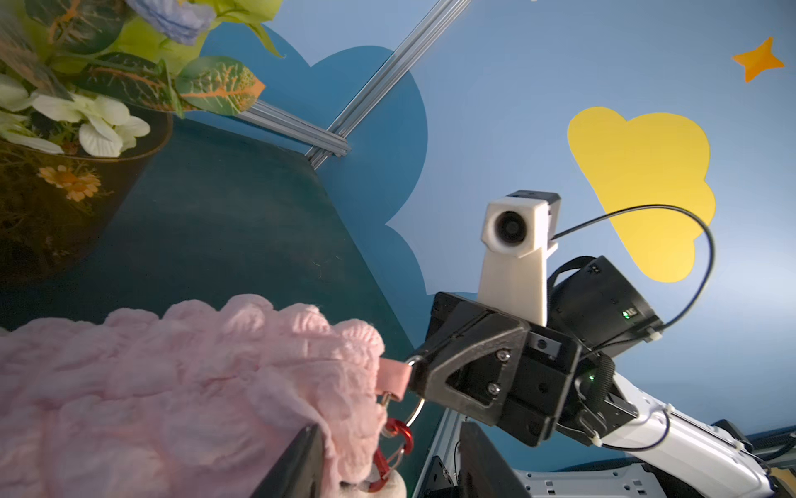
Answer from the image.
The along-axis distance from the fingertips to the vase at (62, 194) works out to 129mm.
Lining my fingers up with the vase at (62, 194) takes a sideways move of 225mm to the left.
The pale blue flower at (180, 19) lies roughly 234mm from the fingertips.
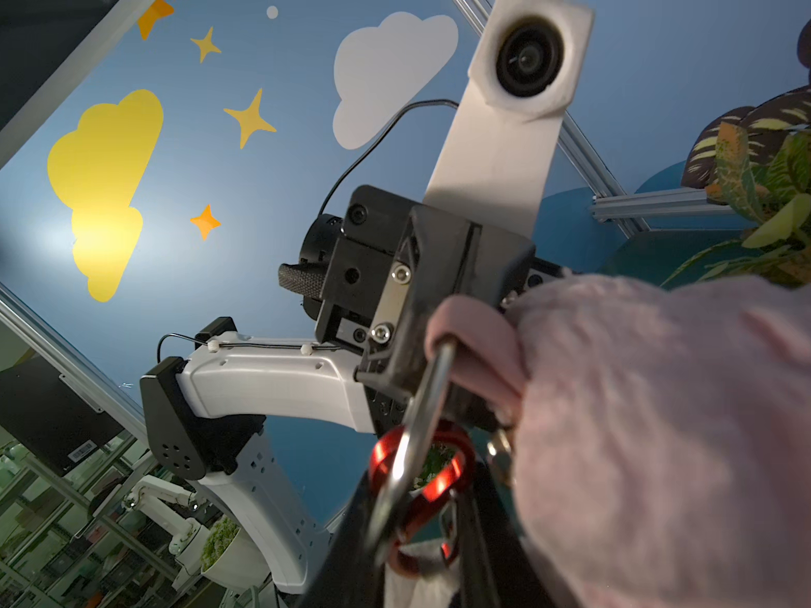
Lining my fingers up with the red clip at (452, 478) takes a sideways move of 6mm to the right.
